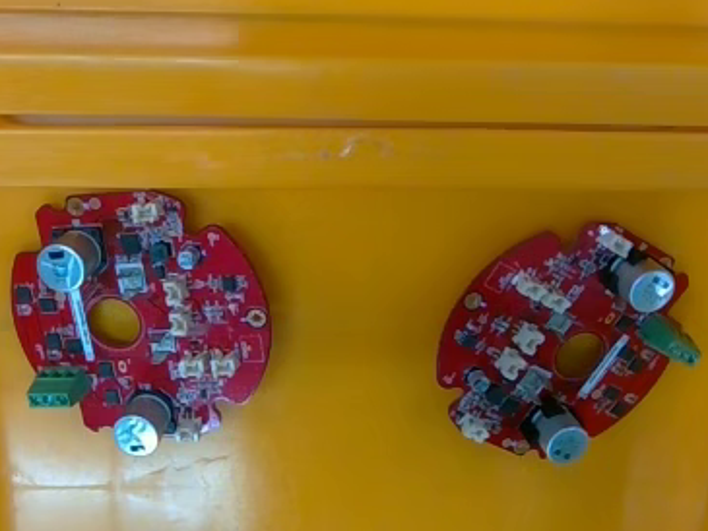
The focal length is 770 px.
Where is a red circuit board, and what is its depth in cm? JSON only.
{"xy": [491, 316], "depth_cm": 25.7}
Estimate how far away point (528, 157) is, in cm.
18.8
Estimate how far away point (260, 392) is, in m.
0.279
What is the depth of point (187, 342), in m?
0.258
